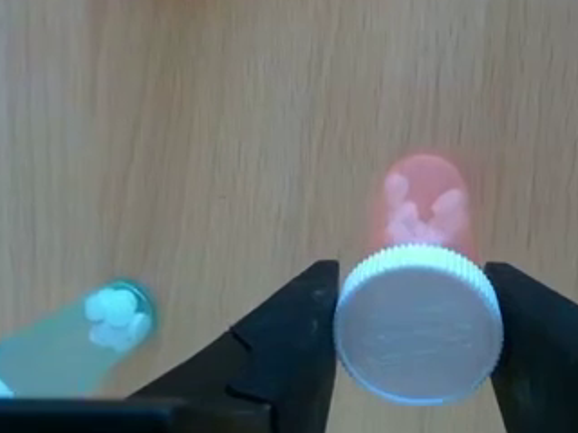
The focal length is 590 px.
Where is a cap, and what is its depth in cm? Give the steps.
Position in the image: (418, 327)
Edge pixels: (419, 246), (419, 405)
Span in pixels = 405 - 246 = 159 px
Real span ≈ 2.5 cm
Depth = focal length · real span / span in pixels = 590 · 2.5 / 159 = 9.3 cm
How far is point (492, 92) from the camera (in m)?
0.150
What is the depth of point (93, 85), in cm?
18.2
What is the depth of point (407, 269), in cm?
8.7
